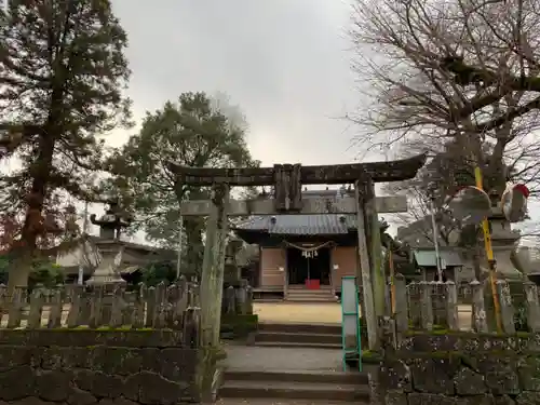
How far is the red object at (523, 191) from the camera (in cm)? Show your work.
Endpoints: (515, 185), (529, 195)
Physical span ~ 26.9 cm
Span in the image = sqrt((529 - 515)**2 + (195 - 185)**2) = 17 px
Focal length ~ 360 px
Depth = focal length * physical span / span in the image = 360 * 26.9 / 17 = 569.6 cm
